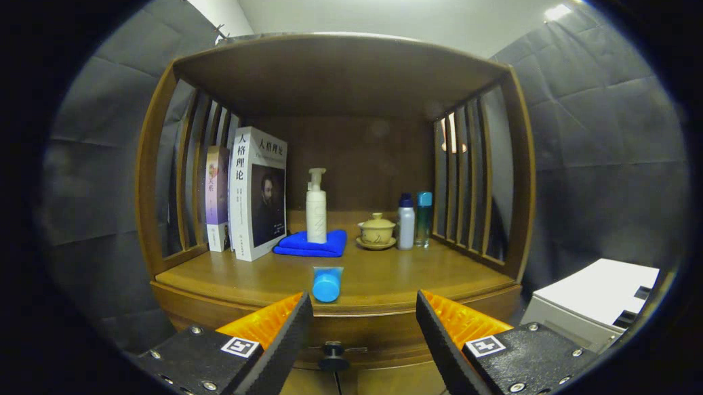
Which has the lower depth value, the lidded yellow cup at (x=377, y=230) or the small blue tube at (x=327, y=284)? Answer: The small blue tube
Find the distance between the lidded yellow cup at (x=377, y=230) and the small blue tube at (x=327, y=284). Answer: 24.3cm
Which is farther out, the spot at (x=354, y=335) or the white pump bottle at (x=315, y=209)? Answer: The white pump bottle at (x=315, y=209)
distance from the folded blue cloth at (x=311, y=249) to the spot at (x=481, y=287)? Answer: 31.7cm
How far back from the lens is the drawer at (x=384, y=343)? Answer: 22.1cm
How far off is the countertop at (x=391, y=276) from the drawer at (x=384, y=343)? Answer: 12.7cm
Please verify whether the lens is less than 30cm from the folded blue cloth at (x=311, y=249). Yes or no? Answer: No
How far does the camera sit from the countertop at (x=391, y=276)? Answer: 32.5cm
